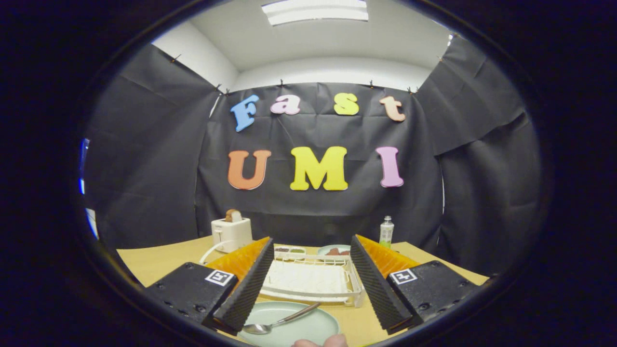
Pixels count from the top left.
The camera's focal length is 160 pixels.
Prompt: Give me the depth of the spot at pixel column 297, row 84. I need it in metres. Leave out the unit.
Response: 1.083

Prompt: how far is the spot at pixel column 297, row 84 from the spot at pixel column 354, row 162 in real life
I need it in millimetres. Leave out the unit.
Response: 893

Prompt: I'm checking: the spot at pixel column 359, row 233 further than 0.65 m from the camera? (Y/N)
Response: Y

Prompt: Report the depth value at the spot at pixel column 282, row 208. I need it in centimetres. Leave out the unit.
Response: 91.9

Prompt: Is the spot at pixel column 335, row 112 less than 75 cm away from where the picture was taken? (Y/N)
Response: N

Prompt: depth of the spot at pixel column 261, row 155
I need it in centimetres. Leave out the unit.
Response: 97.9

